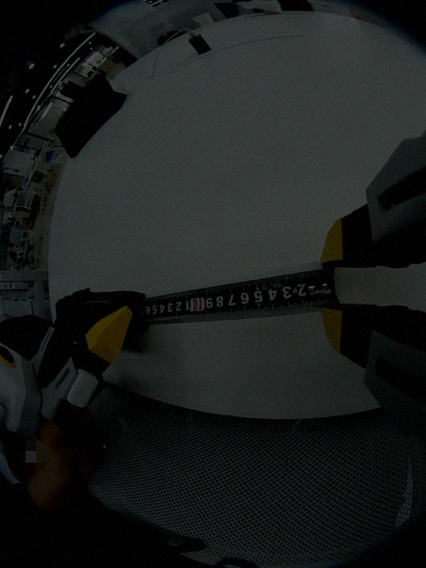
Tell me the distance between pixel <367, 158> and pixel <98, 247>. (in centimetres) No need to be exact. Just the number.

32

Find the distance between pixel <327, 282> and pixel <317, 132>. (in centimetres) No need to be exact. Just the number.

13

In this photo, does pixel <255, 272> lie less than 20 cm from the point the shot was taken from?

yes

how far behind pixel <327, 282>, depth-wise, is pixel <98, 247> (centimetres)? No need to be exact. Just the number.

13

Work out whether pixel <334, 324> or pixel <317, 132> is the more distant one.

pixel <317, 132>

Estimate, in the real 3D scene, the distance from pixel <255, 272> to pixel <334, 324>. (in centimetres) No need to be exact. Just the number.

7

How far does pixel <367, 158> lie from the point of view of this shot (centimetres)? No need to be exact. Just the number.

9

